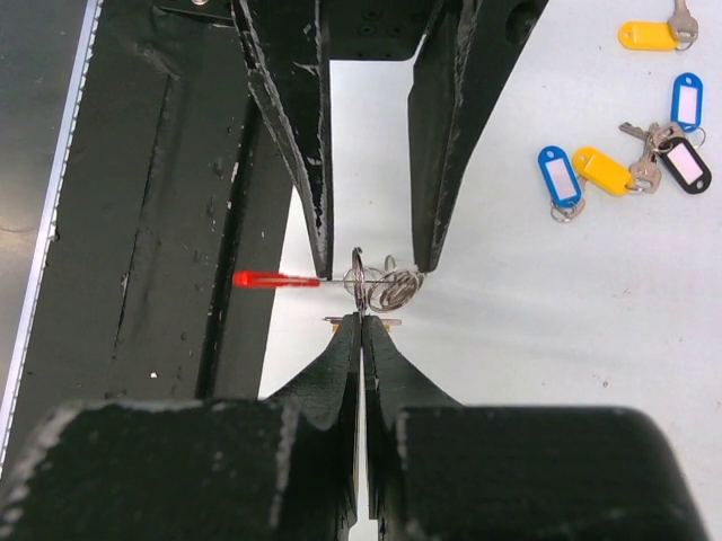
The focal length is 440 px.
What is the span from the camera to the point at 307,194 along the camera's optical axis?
133 millimetres

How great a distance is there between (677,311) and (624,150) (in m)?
0.128

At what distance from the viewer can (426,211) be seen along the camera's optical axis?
0.497 ft

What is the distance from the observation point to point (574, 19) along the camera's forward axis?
33.9 centimetres

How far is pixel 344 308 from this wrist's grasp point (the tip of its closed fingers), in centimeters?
16.8

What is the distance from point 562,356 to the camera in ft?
1.054

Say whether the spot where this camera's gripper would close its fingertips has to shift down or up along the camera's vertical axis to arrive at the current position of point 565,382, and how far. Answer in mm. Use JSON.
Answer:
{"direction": "down", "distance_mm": 63}

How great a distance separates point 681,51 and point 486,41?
0.334m

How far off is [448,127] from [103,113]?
0.291m

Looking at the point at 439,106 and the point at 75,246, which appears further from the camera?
the point at 75,246

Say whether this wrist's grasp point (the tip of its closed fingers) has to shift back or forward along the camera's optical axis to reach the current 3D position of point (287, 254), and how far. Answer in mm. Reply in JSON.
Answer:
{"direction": "forward", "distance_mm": 169}

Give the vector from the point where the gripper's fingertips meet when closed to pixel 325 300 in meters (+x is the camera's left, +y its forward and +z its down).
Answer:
(0.027, 0.168, 0.003)

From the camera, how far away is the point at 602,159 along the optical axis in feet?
1.071

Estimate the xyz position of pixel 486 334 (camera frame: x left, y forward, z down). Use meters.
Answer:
(-0.088, 0.320, 0.044)

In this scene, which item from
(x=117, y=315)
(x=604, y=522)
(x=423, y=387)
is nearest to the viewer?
(x=604, y=522)

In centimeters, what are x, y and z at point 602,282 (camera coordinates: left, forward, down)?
(-17.7, 32.7, 0.7)

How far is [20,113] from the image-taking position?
1.025 ft

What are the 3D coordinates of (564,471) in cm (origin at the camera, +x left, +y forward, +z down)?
(-1.4, 3.1, 1.4)

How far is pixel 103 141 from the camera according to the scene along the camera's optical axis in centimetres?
31.3

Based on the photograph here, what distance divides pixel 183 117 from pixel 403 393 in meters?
0.306

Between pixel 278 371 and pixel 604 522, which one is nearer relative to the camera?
pixel 604 522

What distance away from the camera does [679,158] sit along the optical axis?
0.327 m

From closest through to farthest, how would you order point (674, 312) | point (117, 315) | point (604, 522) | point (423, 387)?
point (604, 522) < point (423, 387) < point (117, 315) < point (674, 312)

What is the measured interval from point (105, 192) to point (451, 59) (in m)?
0.279

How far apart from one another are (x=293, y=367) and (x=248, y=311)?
0.169ft

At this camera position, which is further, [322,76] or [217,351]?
[217,351]

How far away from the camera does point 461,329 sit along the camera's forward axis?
1.047 ft
